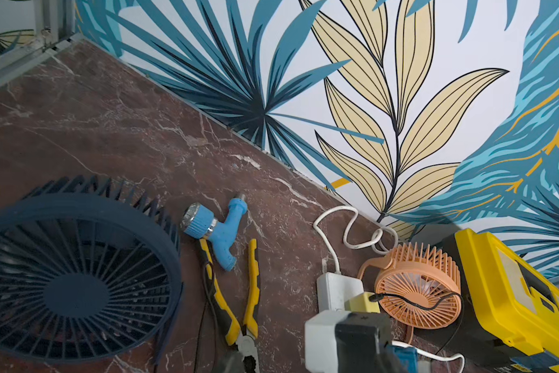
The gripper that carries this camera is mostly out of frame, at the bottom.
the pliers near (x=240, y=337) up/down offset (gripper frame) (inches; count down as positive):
7.1
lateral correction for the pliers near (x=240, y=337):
left
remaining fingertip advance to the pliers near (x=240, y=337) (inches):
6.2
